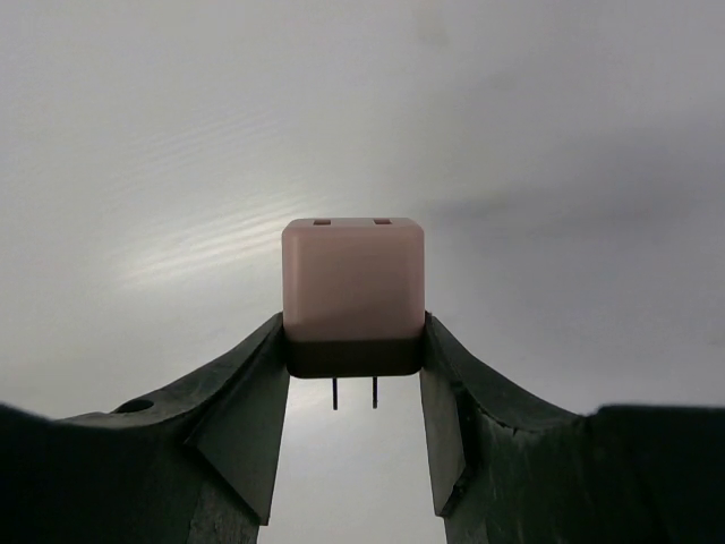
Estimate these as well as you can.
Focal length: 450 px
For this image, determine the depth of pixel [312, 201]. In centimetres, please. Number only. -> 24.3
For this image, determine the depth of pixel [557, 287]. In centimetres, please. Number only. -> 23.9
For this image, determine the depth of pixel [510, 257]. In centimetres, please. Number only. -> 23.9
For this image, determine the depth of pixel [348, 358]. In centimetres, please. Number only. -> 12.9
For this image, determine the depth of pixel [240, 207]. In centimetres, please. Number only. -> 24.7
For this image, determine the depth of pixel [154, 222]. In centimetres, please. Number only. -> 25.2
